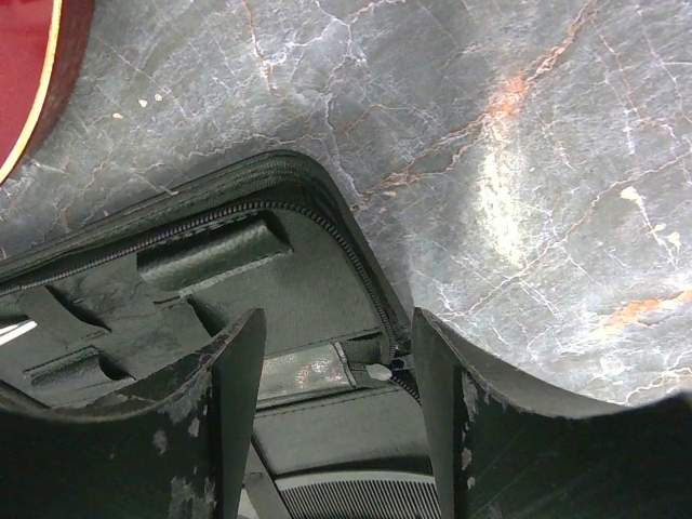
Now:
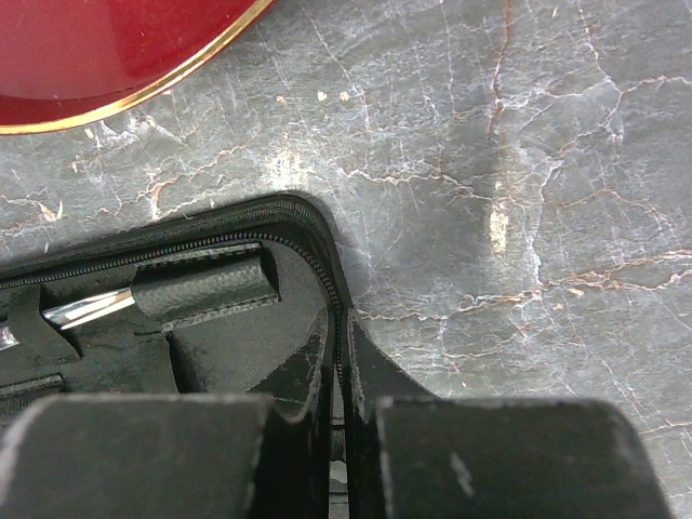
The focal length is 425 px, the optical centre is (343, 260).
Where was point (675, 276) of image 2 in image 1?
[455, 156]
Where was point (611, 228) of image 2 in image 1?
[391, 134]
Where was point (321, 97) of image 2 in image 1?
[143, 104]
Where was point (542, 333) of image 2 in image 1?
[380, 235]
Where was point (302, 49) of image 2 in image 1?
[113, 71]
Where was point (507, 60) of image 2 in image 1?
[257, 29]
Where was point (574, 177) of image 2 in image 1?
[346, 103]
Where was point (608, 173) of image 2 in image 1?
[368, 91]
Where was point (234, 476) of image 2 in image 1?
on the gripper
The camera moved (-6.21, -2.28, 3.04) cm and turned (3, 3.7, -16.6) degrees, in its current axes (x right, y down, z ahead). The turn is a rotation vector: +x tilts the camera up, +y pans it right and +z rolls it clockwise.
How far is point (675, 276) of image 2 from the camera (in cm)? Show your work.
Same point in image 1: (455, 156)
Lens distortion: small
Corrected for the turn = (455, 156) rotated by (-3, -3.7, 16.6) degrees = (447, 212)
Disparity in x = 447 − 675 = -228 px
Pixels from centre = 447 − 343 = 104 px
Depth = (focal length × move right − pixels from centre × move ahead) ÷ disparity = (425 × (-6.21) − 104 × 3.04) ÷ (-228) = (-2639.25 − 316.16) ÷ (-228) = -2955.41 ÷ (-228) = 13.0 cm
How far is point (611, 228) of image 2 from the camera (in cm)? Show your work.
Same point in image 1: (391, 134)
Lens distortion: small
Corrected for the turn = (391, 134) rotated by (-3, -3.7, 16.6) degrees = (393, 173)
Disparity in x = 393 − 611 = -218 px
Pixels from centre = 393 − 343 = 50 px
Depth = (focal length × move right − pixels from centre × move ahead) ÷ disparity = (425 × (-6.21) − 50 × 3.04) ÷ (-218) = (-2639.25 − 152) ÷ (-218) = -2791.25 ÷ (-218) = 12.8 cm
